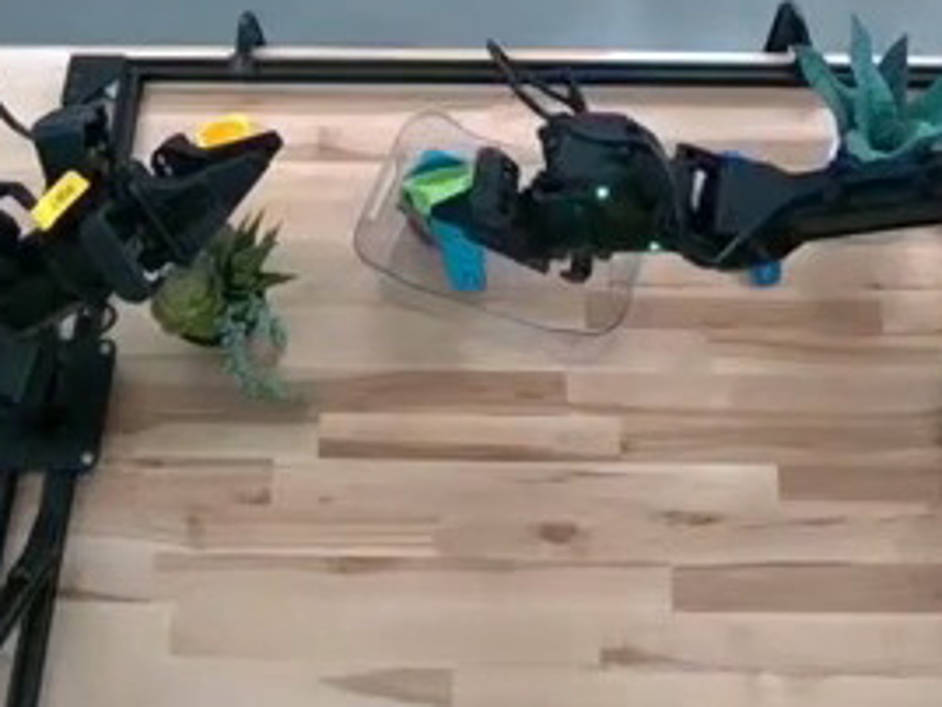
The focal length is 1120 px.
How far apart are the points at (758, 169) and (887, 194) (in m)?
0.104
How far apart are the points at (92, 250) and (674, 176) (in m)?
0.411
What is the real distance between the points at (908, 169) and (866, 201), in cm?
3.3
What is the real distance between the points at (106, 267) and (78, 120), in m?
0.103
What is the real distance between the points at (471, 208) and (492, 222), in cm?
2.0
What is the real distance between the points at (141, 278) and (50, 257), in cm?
10.3
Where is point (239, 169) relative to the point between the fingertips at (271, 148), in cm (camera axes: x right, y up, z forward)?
-1.3, -1.5, -2.6
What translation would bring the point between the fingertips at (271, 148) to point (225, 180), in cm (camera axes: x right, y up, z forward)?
-2.1, -2.1, -2.7
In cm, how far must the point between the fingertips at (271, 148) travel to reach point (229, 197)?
4.4
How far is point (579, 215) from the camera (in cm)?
87.2
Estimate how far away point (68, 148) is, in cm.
66.4
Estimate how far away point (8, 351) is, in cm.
90.6
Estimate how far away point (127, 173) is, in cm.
71.2
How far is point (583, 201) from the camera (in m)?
0.873
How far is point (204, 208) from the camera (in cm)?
66.7
